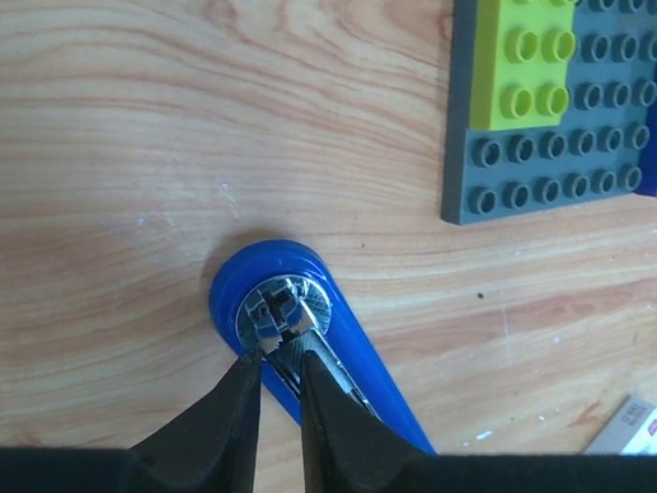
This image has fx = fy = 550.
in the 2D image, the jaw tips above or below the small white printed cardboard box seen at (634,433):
above
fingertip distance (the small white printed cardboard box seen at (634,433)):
22.9 centimeters
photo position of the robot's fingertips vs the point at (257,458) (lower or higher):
higher
